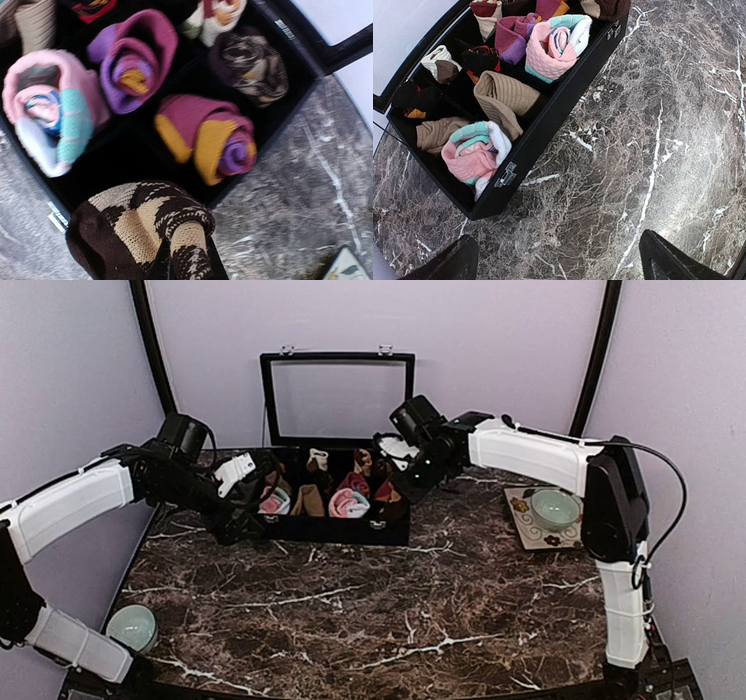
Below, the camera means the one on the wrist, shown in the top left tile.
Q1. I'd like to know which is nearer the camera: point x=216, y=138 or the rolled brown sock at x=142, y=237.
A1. The rolled brown sock at x=142, y=237

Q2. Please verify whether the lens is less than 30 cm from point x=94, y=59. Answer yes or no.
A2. Yes

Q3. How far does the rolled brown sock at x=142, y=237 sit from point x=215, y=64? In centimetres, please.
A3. Approximately 13 cm

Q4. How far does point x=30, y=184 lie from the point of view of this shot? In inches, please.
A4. Approximately 7 in

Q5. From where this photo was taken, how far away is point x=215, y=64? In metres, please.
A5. Approximately 0.16 m

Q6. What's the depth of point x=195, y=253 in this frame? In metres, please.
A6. Approximately 0.07 m

